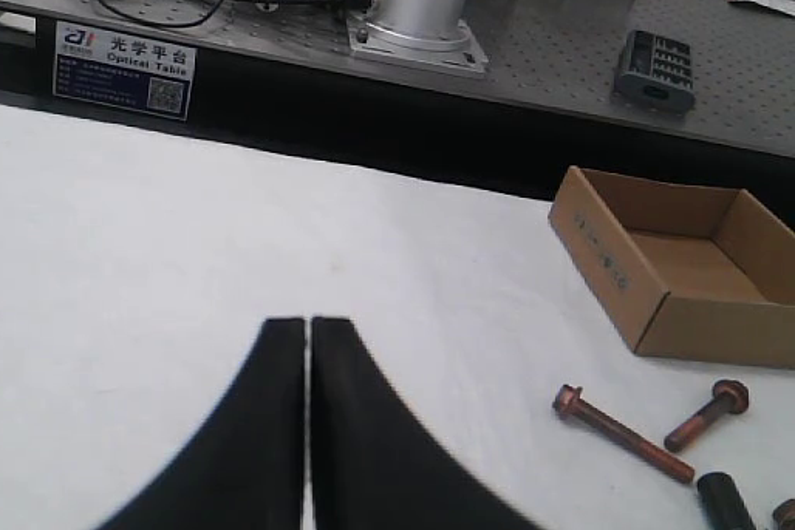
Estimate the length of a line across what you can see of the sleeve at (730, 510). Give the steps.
True size ≈ 1.9 cm
Edges: (707, 522), (745, 504)
Size in pixels = √((745 − 707)² + (522 − 504)²) = 42 px
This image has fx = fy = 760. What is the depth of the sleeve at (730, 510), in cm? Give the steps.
Distance = focal length × true size / size in pixels = 760 × 1.9 / 42 = 34.4 cm
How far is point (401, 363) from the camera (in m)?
0.426
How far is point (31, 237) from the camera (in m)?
0.460
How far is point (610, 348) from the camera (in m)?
0.474
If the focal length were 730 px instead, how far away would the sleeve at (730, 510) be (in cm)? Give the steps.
Distance = focal length × true size / size in pixels = 730 × 1.9 / 42 = 33.0 cm
